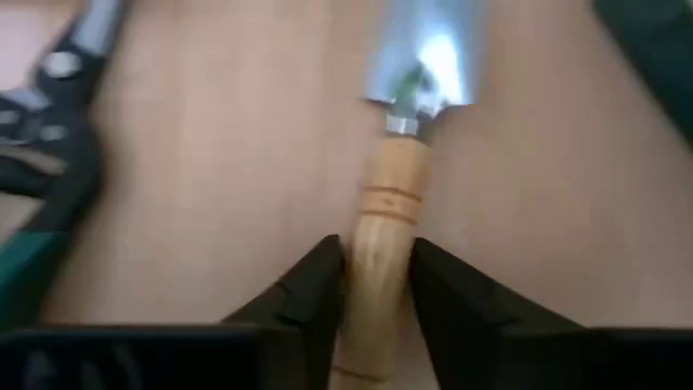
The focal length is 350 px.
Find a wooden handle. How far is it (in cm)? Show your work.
Location: (383, 234)
Edge pixels: (349, 259), (407, 269)
Apparent size = √((407 − 349)² + (269 − 259)²) = 59 px
Real size ≈ 1.6 cm
Depth = focal length × real size ÷ apparent size = 350 × 1.6 ÷ 59 = 9.5 cm
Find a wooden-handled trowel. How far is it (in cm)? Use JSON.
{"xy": [425, 66], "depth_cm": 10.9}
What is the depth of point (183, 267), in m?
0.106
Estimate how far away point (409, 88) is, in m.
0.108
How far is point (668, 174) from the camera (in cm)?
11.7
